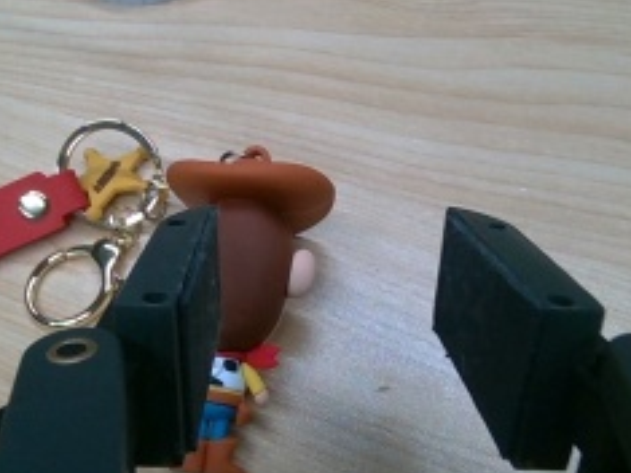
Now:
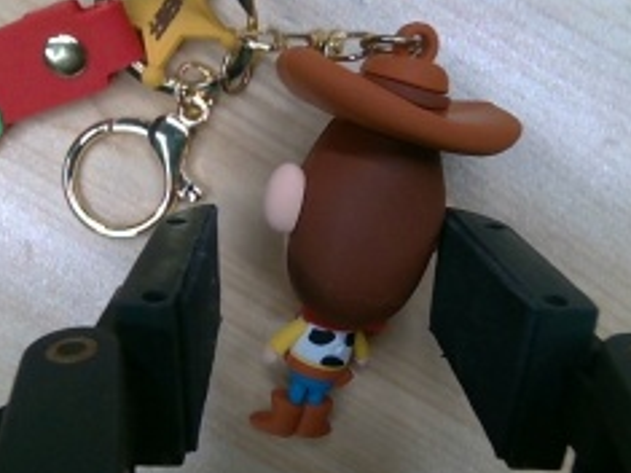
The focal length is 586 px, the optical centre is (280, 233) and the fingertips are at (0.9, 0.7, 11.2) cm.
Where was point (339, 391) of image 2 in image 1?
[241, 427]
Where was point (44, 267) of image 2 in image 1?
[1, 362]
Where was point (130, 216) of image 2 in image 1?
[73, 313]
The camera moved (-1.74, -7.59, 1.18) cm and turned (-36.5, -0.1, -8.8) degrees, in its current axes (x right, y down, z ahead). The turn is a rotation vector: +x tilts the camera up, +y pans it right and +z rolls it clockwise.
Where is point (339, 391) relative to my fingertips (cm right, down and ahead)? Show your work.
Same point in image 1: (241, 427)
Lens distortion: small
Without the rotation = (241, 427) rotated by (36.5, 0.1, 8.8) degrees = (242, 34)
Parallax in y = 34 - 391 = -357 px
Pixels from centre = 34 - 233 = -199 px
Depth = (focal length * move down - pixels from centre * move ahead) / parallax = (586 * (-7.59) - (-199) * 1.18) / (-357) = (-4447.74 - (-234.82)) / (-357) = -4212.92 / (-357) = 11.8 cm
Right of the camera = (x - centre x) * depth / focal length = (339 - 280) * 11.8 / 586 = 1.2 cm
Down from the camera = (y - centre y) * depth / focal length = (391 - 233) * 11.8 / 586 = 3.2 cm
From the fingertips = (right, down, depth) - fingertips = (1.2, 3.2, 11.8) - (0.9, 0.7, 11.2) = (0.3, 2.5, 0.6) cm
Would closing now pinch that exact spot? no
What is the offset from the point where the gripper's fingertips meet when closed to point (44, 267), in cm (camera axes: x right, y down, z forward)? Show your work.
Same point in image 1: (1, 362)
Lens distortion: small
Without the rotation = (1, 362) rotated by (36.5, 0.1, 8.8) degrees = (-11, -79)
Parallax in y = -79 - 267 = -346 px
Pixels from centre = -79 - 233 = -312 px
Depth = (focal length * move down - pixels from centre * move ahead) / parallax = (586 * (-7.59) - (-312) * 1.18) / (-346) = (-4447.74 - (-368.16)) / (-346) = -4079.58 / (-346) = 11.8 cm
Right of the camera = (x - centre x) * depth / focal length = (44 - 280) * 11.8 / 586 = -4.8 cm
Down from the camera = (y - centre y) * depth / focal length = (267 - 233) * 11.8 / 586 = 0.7 cm
From the fingertips = (right, down, depth) - fingertips = (-4.8, 0.7, 11.8) - (0.9, 0.7, 11.2) = (-5.7, 0.0, 0.6) cm
Would closing now pinch that exact spot? no
